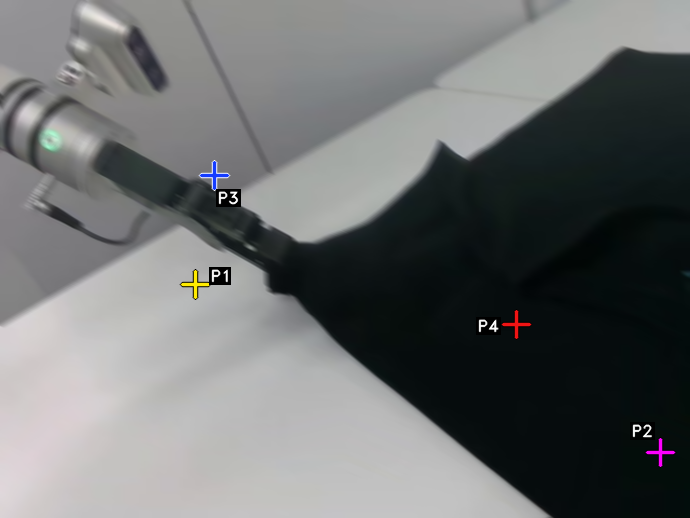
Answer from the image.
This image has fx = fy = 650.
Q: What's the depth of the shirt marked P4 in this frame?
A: Close to 0.376 meters.
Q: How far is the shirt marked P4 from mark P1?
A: roughly 0.329 meters
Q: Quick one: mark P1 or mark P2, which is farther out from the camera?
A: Mark P1 is more distant.
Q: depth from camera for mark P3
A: That's 0.858 meters.
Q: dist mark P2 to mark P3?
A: Somewhere around 0.688 meters.
